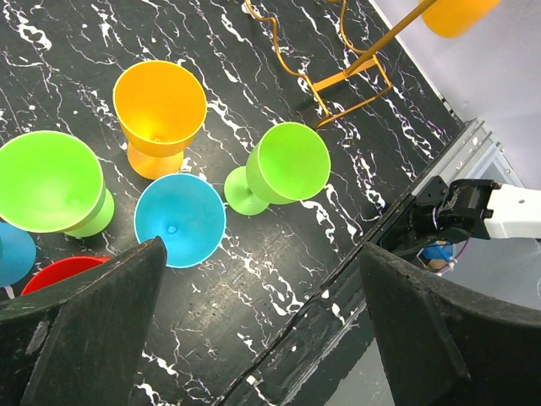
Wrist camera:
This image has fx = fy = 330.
- Which side of the orange cup at (158,97) is the green cup at (286,171) on in the image, left or right?
- Right
- Imagine someone sliding the orange cup at (158,97) over to the red cup at (59,271). Right or left, in the image?
- Left
- Which lateral direction should the end effector move to line up with the blue cup at (181,209)?
- Left
- which way does the green cup at (286,171) move in the image to get to the orange cup at (158,97), up or down?
- Up
- The green cup at (286,171) is fixed. To meet it, should the red cup at (59,271) go farther from the camera or closer to the camera? Reply with one of those two words.
- Farther
- Vertical direction only, in the image: which way is the orange cup at (158,97) from the blue cup at (181,209), up or down?
- Up
- Toward the green cup at (286,171) in the image: is the red cup at (59,271) moved up or down?
- Up
